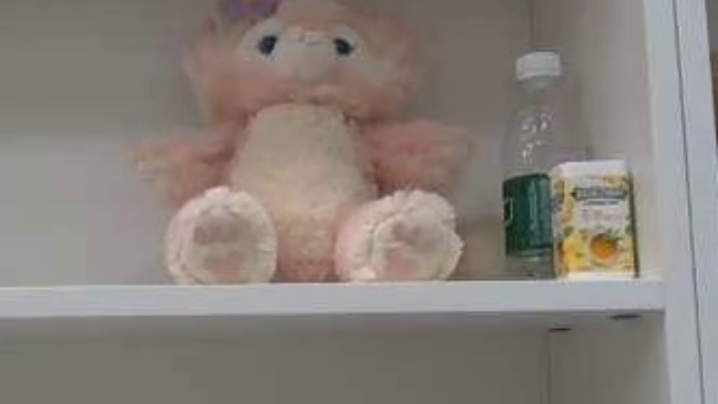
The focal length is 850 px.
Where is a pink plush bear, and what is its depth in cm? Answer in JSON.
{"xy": [301, 186], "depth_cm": 59.5}
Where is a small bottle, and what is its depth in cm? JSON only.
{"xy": [541, 137], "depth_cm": 60.4}
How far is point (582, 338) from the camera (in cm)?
63.7
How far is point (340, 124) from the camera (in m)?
0.63
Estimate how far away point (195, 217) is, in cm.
51.4
